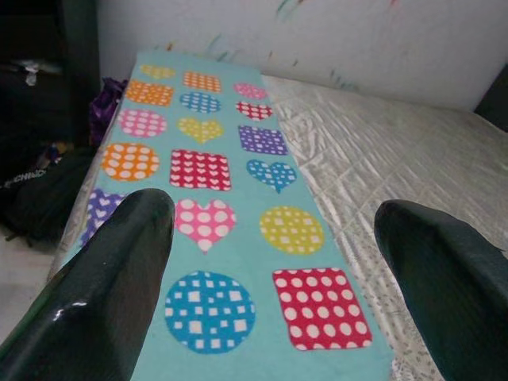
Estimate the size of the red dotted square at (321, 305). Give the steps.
Physical size: about 14.0 cm
Edge pixels: (311, 269), (334, 348)
Size in the image = sqrt((334 - 311)^2 + (348 - 269)^2) = 82 px
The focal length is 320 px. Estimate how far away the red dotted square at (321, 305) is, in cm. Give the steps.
Distance = focal length * physical size / size in the image = 320 * 14.0 / 82 = 54.6 cm
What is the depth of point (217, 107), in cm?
100.3
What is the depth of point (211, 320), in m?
0.46
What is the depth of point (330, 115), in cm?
119.4
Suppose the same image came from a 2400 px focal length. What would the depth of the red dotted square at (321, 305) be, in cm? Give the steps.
Distance = focal length * physical size / size in the image = 2400 * 14.0 / 82 = 409.8 cm
